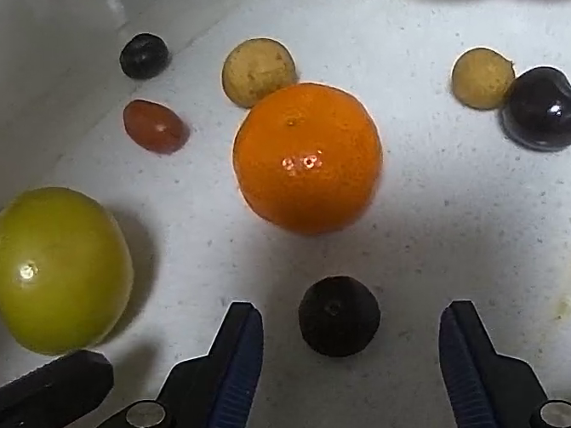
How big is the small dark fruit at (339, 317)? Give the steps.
Physical size ≈ 2.2 cm
Endpoints: (339, 276), (339, 358)
Size in the image = 358 − 276 = 82 px
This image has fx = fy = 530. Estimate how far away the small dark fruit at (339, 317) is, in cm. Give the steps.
Distance = focal length × physical size / size in the image = 530 × 2.2 / 82 = 14.2 cm
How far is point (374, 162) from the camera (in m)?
0.150
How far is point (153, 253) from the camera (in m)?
0.163
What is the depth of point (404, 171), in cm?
17.6
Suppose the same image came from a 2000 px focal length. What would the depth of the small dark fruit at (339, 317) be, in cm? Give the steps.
Distance = focal length × physical size / size in the image = 2000 × 2.2 / 82 = 53.7 cm
